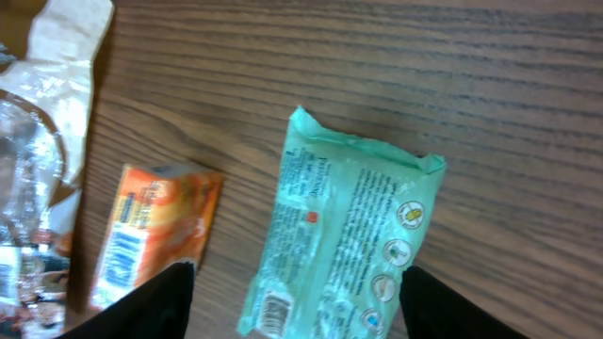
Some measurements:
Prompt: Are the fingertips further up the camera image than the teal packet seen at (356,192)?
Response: no

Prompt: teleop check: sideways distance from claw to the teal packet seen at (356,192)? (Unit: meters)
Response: 0.026 m to the right

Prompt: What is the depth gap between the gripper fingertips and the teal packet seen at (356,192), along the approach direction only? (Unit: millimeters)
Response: 52 mm

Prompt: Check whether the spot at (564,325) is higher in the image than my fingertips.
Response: no

